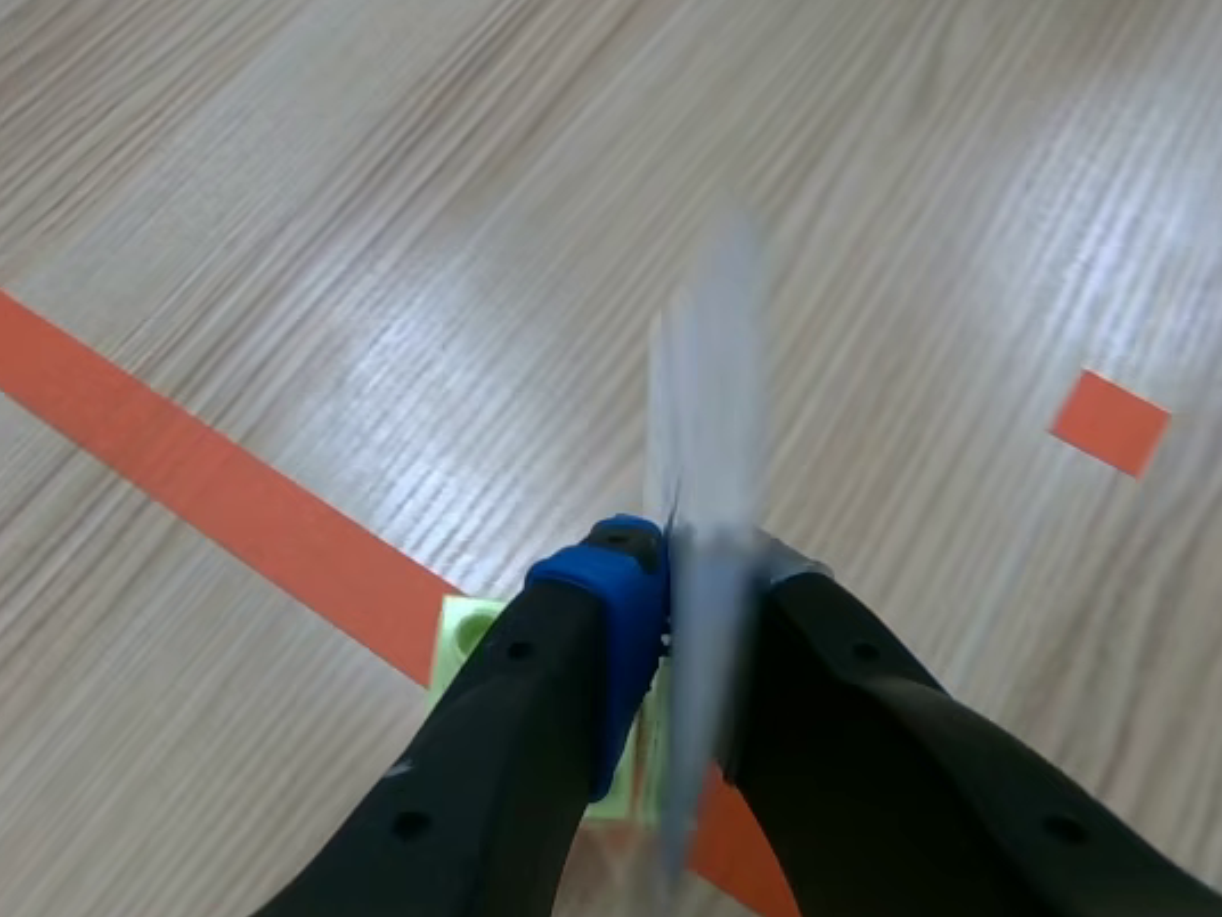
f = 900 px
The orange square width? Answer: Roughly 21 mm.
